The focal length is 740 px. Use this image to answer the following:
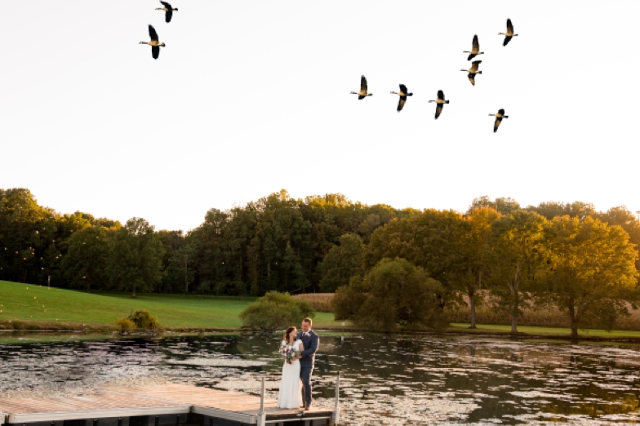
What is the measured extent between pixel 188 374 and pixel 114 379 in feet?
13.1

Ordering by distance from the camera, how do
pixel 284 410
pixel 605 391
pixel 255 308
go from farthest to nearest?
1. pixel 255 308
2. pixel 605 391
3. pixel 284 410

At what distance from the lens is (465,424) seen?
2265cm

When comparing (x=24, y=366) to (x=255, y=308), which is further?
(x=255, y=308)

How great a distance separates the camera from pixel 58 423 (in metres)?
19.1

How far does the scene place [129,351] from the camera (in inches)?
1690

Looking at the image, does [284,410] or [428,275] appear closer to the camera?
[284,410]

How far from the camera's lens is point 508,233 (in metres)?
74.2

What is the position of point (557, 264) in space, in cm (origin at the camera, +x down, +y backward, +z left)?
(499, -7204, -2300)

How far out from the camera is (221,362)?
38269 millimetres

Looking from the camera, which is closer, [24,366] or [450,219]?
[24,366]

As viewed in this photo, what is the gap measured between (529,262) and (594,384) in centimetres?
3892

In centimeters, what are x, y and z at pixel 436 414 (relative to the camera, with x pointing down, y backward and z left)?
(665, -2427, -381)

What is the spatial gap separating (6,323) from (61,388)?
30543mm

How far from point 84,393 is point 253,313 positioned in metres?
39.8

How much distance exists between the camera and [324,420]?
22173 millimetres

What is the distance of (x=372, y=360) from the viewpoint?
42618mm

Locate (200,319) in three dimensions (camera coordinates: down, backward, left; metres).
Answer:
(10.28, -70.35, 11.53)

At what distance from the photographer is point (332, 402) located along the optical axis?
80.8 ft

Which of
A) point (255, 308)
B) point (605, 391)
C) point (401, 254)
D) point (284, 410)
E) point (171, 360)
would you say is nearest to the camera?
point (284, 410)

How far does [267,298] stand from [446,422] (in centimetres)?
4111

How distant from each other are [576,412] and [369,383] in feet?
30.0

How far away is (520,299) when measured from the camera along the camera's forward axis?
73917mm
